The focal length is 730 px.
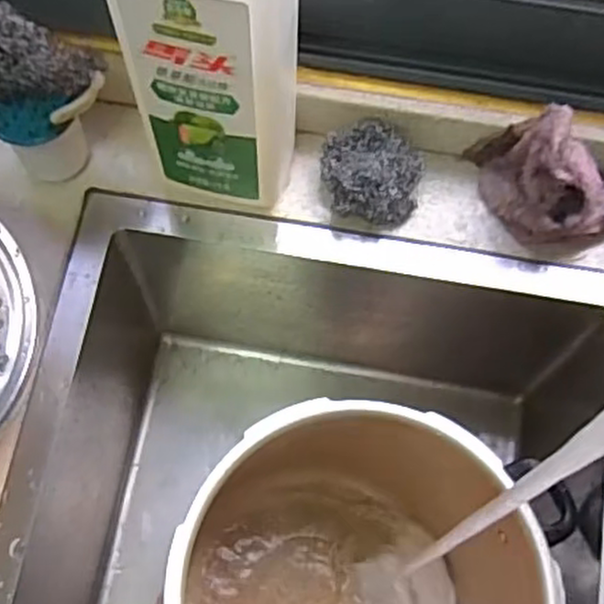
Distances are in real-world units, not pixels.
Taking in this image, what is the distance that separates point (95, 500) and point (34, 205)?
23.1 centimetres

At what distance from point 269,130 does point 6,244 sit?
0.171 meters

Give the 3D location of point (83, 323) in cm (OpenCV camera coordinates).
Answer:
(-15.3, 1.9, 51.0)

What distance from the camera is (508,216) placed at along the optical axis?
0.543 meters

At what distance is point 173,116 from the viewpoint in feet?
1.533

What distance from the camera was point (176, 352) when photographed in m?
0.678

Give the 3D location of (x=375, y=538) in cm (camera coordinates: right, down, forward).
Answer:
(6.2, 20.5, 60.0)

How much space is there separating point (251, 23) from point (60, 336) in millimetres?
245

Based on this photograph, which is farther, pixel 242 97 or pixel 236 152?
pixel 236 152

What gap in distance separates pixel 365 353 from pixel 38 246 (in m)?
0.302

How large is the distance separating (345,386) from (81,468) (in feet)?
0.847

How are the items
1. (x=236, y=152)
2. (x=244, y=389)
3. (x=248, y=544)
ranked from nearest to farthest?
(x=236, y=152)
(x=248, y=544)
(x=244, y=389)

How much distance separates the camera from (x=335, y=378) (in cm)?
67.9

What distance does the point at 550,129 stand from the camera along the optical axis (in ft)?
1.627

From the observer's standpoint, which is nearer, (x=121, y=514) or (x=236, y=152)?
(x=236, y=152)

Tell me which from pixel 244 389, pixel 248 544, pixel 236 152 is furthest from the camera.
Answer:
pixel 244 389

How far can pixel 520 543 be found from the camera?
0.487 meters

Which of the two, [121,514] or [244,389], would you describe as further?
[244,389]

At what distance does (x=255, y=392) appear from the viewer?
0.689m

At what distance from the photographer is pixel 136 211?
0.554 meters

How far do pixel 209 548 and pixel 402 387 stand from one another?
0.240 m

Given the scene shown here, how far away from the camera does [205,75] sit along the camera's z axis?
0.426 metres

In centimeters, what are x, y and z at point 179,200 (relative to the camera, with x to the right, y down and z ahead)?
(-9.2, -6.9, 55.8)
